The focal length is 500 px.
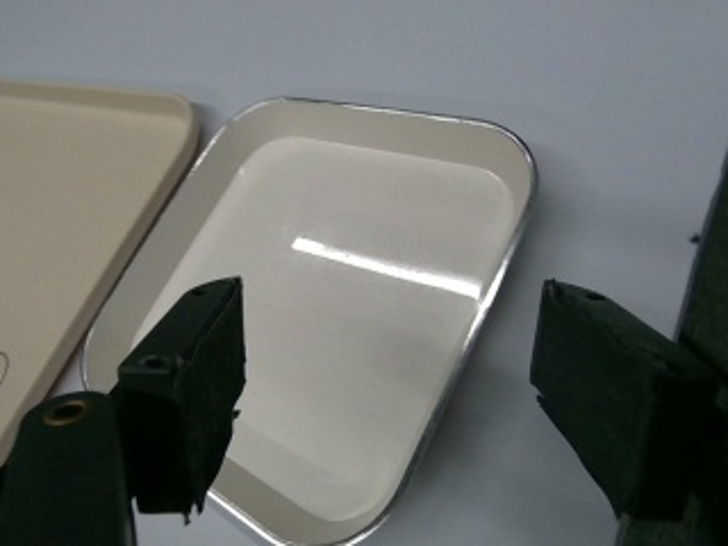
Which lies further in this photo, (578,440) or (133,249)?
(133,249)

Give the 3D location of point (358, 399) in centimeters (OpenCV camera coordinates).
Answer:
(-0.2, 4.3, 16.8)

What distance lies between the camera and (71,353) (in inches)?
8.67

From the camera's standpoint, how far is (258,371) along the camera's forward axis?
187mm

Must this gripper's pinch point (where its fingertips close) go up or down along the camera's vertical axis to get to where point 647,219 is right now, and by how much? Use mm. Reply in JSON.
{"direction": "up", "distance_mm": 24}

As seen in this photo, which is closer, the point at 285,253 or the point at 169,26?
the point at 285,253

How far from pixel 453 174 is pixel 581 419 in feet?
0.421

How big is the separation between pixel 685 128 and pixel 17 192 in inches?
13.99

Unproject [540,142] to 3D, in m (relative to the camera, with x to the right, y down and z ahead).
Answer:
(0.066, -0.050, 0.190)

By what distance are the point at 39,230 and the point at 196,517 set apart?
0.658 ft

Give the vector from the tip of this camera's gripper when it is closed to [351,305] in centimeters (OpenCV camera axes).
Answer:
(-0.8, 0.6, 7.3)

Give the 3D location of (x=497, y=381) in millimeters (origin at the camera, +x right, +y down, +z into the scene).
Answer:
(41, 34, 157)

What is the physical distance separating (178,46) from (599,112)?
262 millimetres

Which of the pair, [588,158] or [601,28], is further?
[601,28]

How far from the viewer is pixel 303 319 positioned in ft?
0.625

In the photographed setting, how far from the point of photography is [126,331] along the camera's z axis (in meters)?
0.210

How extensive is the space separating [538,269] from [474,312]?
2.6 cm

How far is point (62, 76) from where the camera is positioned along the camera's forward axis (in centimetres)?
36.1

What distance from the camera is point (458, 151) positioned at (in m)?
0.196

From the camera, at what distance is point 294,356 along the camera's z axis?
0.185 metres

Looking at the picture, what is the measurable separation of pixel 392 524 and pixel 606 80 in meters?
0.176

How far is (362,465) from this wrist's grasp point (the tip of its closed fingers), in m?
0.071

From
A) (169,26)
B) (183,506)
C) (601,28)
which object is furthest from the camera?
(169,26)

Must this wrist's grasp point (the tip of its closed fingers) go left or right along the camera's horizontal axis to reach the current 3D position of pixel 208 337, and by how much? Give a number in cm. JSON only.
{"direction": "left", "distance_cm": 2.8}

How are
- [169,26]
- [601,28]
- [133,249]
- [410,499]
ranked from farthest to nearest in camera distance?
[169,26] > [133,249] > [601,28] > [410,499]

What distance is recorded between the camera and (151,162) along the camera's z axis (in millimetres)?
265

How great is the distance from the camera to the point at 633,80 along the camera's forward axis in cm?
18.8
